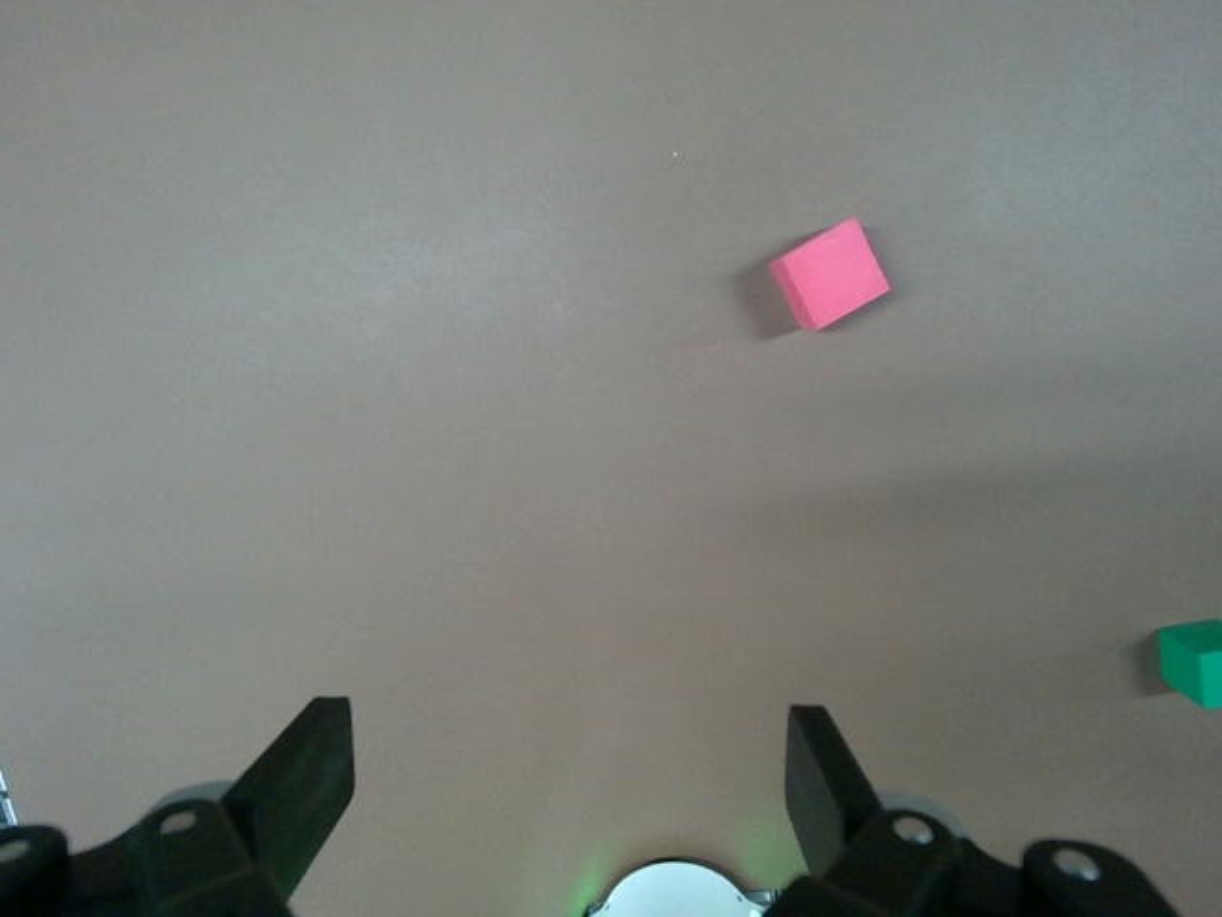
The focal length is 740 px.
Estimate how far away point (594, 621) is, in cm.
66.0
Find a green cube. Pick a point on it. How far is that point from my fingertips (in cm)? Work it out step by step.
Where the fingertips would meet: at (570, 746), depth ≈ 16.4 cm
Green cube: at (1190, 648), depth ≈ 60.3 cm
Forward = object depth − fingertip depth = 60.3 − 16.4 = 43.9 cm
Right of the fingertips ≈ 48.2 cm
Down from the fingertips ≈ 8.7 cm
Distance = √(forward² + right² + down²) = √(43.9² + 48.2² + 8.7²) = 65.8 cm
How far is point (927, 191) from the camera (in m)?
0.574
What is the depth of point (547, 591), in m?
0.657
